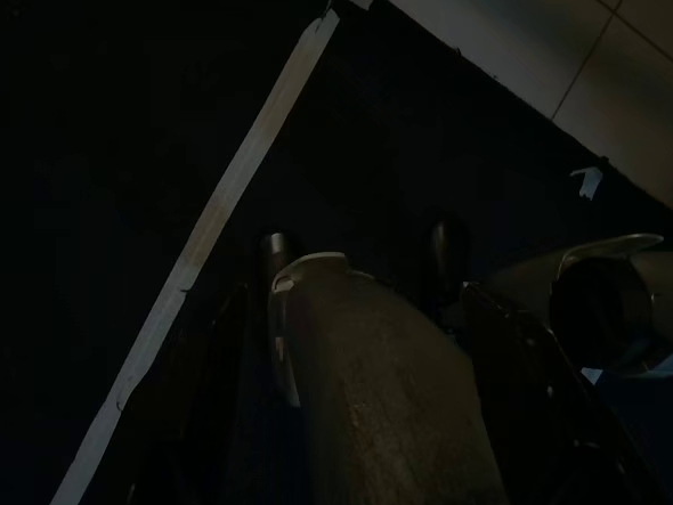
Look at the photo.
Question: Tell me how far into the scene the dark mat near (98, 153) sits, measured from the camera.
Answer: The depth of the dark mat near (98, 153) is 590 mm.

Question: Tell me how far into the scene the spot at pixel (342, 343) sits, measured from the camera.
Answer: The depth of the spot at pixel (342, 343) is 155 mm.

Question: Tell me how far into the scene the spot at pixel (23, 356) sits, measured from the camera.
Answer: The depth of the spot at pixel (23, 356) is 586 mm.

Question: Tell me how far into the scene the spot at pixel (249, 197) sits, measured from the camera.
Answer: The depth of the spot at pixel (249, 197) is 627 mm.

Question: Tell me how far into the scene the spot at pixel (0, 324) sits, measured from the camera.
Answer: The depth of the spot at pixel (0, 324) is 579 mm.

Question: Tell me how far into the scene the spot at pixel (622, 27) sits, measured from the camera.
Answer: The depth of the spot at pixel (622, 27) is 711 mm.

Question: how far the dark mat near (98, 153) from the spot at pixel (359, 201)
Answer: Measured in 3D, the distance from the dark mat near (98, 153) to the spot at pixel (359, 201) is 348 mm.

